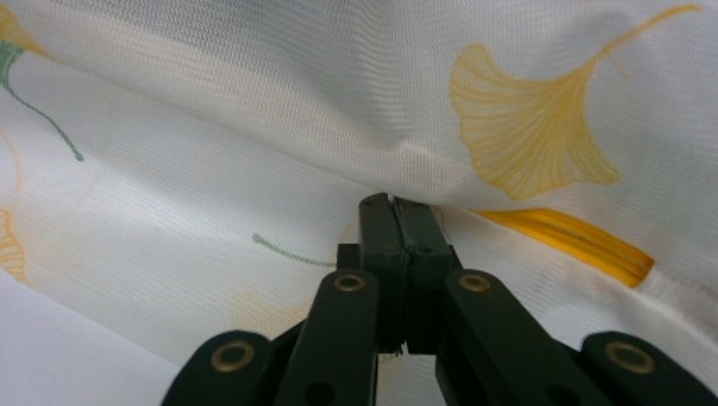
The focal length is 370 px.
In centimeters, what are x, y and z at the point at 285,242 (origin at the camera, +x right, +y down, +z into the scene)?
(-2.4, 1.3, 12.3)

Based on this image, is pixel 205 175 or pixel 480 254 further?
pixel 205 175

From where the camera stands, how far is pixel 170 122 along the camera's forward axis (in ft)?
0.411

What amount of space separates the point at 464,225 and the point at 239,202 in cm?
7.3

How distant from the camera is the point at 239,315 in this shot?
12.0 centimetres

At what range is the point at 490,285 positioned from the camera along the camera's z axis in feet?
0.215

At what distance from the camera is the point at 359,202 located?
0.316ft

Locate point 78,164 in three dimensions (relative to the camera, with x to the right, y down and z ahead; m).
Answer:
(-0.100, -0.013, 0.130)

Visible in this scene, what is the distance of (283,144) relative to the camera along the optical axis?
100 mm

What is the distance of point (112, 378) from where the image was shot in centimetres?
12.0

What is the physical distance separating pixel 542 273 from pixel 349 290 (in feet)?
0.207

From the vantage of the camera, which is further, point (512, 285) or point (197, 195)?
point (197, 195)

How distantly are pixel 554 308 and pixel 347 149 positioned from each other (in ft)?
0.232

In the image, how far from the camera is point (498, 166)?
9.1 cm

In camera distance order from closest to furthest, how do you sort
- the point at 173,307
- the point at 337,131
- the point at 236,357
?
the point at 236,357, the point at 337,131, the point at 173,307

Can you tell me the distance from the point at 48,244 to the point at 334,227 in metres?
0.103

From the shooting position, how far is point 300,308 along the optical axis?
117 mm

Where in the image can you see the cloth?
(254,102)
